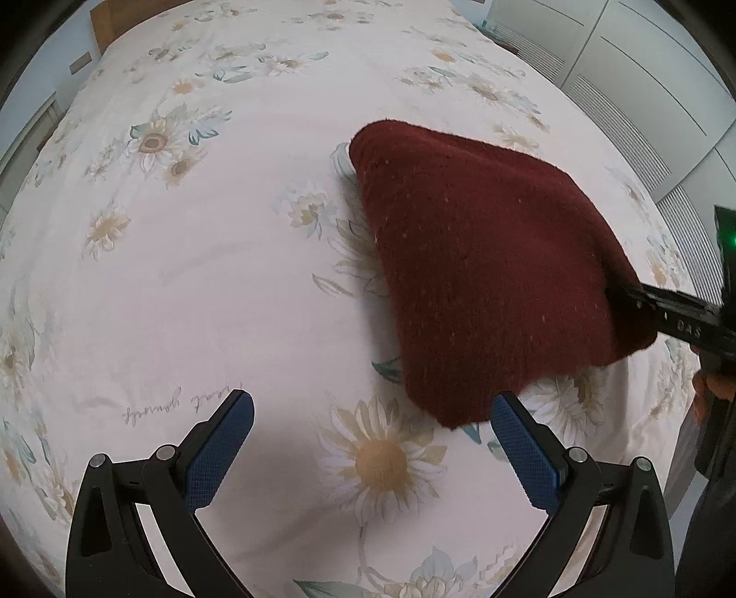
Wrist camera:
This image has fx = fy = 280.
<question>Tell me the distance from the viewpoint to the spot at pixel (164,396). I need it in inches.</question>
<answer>6.7 in.</answer>
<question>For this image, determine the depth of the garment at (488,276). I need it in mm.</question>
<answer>150 mm.</answer>
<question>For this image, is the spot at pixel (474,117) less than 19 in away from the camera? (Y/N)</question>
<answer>Y.</answer>
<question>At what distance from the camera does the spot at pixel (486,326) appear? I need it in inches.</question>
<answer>5.7 in.</answer>
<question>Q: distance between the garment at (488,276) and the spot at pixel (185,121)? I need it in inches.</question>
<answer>17.2 in.</answer>
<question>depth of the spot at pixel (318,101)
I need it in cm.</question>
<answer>30.2 cm.</answer>
